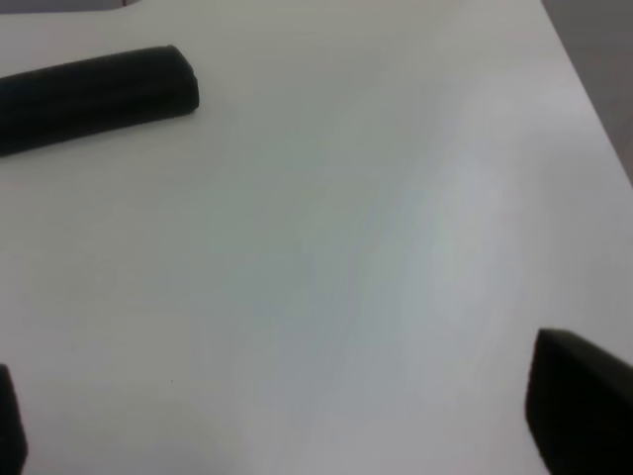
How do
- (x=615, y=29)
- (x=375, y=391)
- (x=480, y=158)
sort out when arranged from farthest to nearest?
(x=615, y=29) > (x=480, y=158) > (x=375, y=391)

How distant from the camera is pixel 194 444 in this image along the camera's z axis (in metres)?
0.347

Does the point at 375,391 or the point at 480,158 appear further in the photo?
the point at 480,158

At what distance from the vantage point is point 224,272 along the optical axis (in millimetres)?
411

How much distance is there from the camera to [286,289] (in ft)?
1.329

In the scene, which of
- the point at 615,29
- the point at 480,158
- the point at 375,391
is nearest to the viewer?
the point at 375,391

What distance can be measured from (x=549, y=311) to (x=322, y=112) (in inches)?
9.24

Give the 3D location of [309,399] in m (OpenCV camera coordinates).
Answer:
(-0.008, 0.089, 0.363)

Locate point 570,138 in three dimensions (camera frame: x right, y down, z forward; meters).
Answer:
(0.197, -0.089, 0.487)

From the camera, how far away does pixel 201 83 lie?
515 mm

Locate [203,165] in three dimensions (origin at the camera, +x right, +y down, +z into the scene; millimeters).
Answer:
(-91, -65, 464)

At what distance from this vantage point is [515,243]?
0.429m

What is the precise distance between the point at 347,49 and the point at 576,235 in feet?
0.834

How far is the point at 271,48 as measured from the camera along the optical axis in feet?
1.778

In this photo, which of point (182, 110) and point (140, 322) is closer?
point (140, 322)

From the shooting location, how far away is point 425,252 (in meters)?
0.423

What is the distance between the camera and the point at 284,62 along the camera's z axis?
532 millimetres

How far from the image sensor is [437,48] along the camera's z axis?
21.49 inches

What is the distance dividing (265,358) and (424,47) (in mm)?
326

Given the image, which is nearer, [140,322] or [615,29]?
[140,322]

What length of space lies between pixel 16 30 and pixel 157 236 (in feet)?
0.901

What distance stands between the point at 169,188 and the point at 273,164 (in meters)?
0.080

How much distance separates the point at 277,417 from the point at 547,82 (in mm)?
365
